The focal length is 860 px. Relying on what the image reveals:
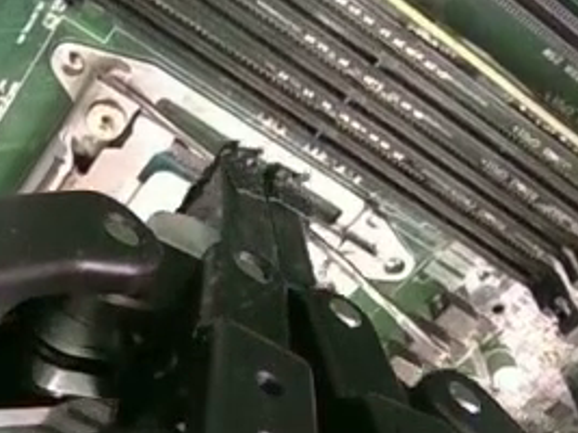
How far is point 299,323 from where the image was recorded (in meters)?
0.12

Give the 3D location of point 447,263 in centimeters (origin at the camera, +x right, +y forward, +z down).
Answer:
(3.9, 22.3, 1.2)

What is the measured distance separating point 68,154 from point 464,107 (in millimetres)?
89

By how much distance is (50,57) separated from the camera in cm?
18.5

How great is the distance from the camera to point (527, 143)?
205 mm

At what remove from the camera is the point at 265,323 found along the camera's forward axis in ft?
0.36

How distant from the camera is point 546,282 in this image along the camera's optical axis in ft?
0.72

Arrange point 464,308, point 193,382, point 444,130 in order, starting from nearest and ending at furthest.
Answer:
point 193,382
point 444,130
point 464,308

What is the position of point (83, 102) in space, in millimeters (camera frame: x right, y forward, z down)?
(-46, 188, -25)

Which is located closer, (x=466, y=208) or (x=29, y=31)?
(x=29, y=31)

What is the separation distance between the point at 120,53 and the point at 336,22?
0.05m

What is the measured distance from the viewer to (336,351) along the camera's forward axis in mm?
113

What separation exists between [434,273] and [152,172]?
78 mm

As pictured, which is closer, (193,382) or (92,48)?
(193,382)

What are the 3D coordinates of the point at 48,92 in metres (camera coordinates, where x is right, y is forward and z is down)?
(-0.054, 0.191, -0.028)

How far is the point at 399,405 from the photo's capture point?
0.10m

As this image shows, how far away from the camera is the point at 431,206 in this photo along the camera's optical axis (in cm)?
21.1

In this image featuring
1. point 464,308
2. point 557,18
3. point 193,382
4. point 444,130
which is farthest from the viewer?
point 464,308

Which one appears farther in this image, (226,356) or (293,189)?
(293,189)

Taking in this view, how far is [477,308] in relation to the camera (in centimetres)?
23.1

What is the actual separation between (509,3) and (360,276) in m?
0.07

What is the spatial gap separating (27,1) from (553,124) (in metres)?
0.12

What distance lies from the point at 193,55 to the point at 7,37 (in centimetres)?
4.1
